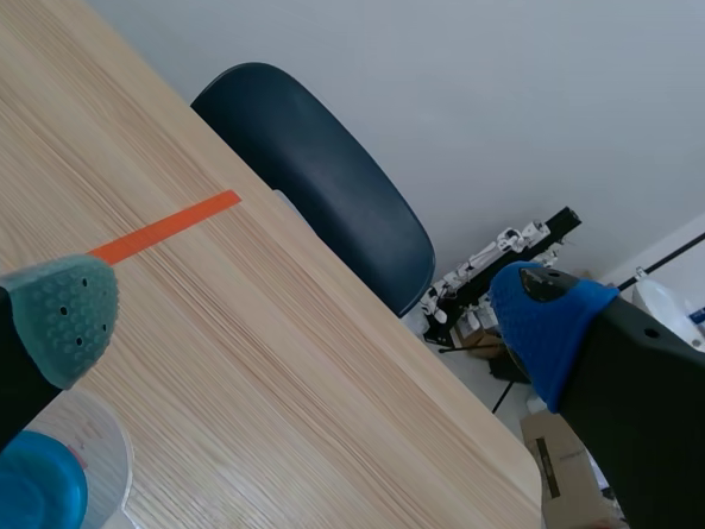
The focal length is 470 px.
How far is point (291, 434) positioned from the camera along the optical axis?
40.7 cm

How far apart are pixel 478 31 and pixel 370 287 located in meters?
0.872

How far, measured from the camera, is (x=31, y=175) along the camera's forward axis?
0.393 meters

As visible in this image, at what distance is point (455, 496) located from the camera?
1.597 ft

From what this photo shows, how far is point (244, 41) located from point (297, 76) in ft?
0.505

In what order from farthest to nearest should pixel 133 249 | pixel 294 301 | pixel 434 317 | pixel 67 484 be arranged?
pixel 434 317, pixel 294 301, pixel 133 249, pixel 67 484

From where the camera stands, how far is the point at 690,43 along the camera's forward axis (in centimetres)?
131.9

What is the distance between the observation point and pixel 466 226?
1732 millimetres

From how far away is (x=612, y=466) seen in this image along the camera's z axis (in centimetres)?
8.2

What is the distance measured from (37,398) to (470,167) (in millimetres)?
1532

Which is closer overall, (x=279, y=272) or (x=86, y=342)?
(x=86, y=342)

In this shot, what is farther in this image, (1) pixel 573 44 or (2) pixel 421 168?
(2) pixel 421 168

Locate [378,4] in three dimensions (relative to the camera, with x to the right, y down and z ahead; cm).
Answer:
(6.1, -60.4, 107.2)

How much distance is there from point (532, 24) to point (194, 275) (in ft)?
3.760

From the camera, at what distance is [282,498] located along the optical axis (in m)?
0.366

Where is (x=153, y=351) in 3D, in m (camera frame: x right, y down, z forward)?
(-0.160, 0.070, 0.371)

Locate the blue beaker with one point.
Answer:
(20,495)

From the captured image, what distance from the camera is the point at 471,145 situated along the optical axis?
144.4 centimetres
